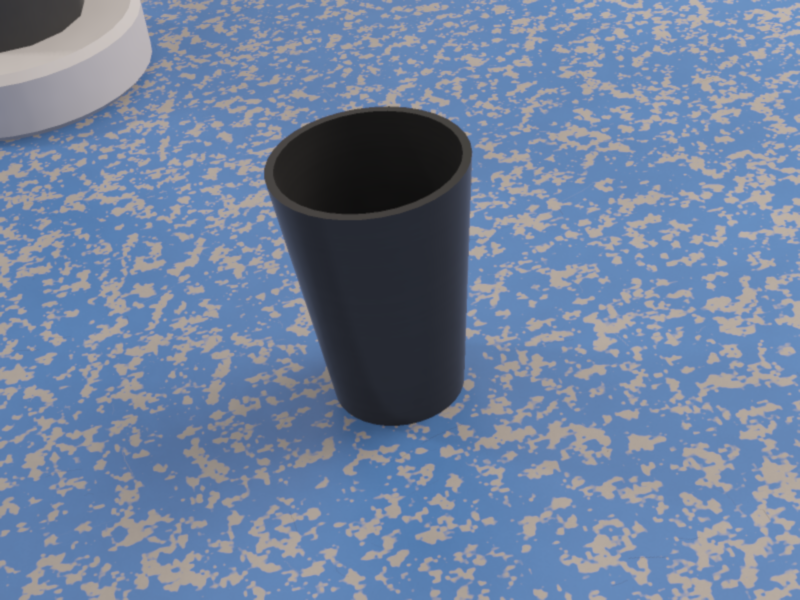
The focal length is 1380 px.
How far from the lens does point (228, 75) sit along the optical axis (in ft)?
2.32

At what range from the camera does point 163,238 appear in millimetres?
596

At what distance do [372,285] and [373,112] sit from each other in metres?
0.07

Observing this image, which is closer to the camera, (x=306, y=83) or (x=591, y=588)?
(x=591, y=588)

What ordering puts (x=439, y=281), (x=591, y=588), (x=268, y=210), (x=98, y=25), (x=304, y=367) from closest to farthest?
(x=591, y=588) → (x=439, y=281) → (x=304, y=367) → (x=268, y=210) → (x=98, y=25)

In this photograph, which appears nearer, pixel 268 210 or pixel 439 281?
pixel 439 281

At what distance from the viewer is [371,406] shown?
0.48m

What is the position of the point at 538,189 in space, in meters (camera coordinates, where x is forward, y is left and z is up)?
(0.594, -0.059, 0.047)

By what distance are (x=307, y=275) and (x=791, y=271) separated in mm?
198

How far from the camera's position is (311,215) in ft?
1.40

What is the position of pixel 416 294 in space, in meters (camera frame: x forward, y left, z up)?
(0.446, -0.005, 0.002)

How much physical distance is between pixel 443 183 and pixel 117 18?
28.8 cm

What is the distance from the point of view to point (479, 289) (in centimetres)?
54.4

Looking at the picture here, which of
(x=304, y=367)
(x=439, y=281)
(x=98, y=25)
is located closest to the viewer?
(x=439, y=281)

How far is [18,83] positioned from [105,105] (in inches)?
1.87

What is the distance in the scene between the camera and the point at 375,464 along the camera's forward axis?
1.552 ft

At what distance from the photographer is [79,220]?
61.4 cm

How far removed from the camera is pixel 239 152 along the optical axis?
0.65 meters

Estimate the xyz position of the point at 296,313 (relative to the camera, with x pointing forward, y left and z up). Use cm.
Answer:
(54.4, 4.1, -0.5)

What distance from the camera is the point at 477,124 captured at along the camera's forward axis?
2.108 feet

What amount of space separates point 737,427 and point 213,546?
18.0cm

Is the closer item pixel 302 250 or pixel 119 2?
pixel 302 250

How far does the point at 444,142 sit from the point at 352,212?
0.153 ft
